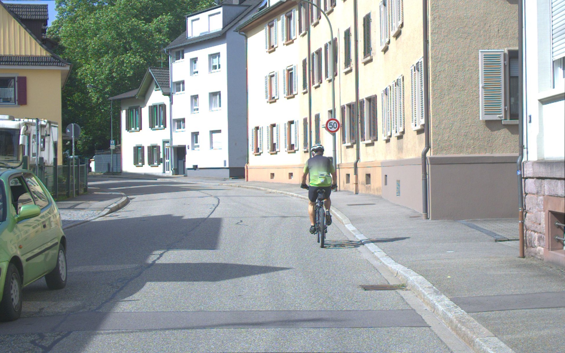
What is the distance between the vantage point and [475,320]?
8.87 metres

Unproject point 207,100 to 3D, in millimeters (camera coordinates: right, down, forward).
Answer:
(-5610, -5466, 76760)

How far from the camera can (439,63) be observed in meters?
22.1

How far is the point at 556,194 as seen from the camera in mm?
12069

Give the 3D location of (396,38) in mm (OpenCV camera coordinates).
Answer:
(3525, -4056, 30644)

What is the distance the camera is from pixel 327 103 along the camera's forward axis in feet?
150

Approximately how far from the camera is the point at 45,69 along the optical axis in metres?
47.1

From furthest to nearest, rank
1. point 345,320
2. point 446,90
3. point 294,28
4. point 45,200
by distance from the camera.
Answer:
point 294,28 > point 446,90 > point 45,200 > point 345,320

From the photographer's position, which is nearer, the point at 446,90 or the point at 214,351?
the point at 214,351

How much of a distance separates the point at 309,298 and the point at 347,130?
96.5 feet

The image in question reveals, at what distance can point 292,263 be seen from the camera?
1468cm

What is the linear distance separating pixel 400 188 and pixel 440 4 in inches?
347

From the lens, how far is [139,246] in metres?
18.1

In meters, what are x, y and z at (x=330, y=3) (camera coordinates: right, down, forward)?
(2.18, -7.40, 44.40)

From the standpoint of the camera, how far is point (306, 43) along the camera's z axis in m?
51.5

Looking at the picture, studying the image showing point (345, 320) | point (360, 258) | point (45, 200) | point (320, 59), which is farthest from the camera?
point (320, 59)

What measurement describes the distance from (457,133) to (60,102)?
95.1 ft

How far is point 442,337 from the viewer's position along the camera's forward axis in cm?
865

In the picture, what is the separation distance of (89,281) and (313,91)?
36956mm

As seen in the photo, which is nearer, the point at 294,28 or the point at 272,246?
the point at 272,246

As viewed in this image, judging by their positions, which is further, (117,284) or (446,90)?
(446,90)

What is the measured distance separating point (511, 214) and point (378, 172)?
43.2ft

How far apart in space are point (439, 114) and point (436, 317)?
512 inches
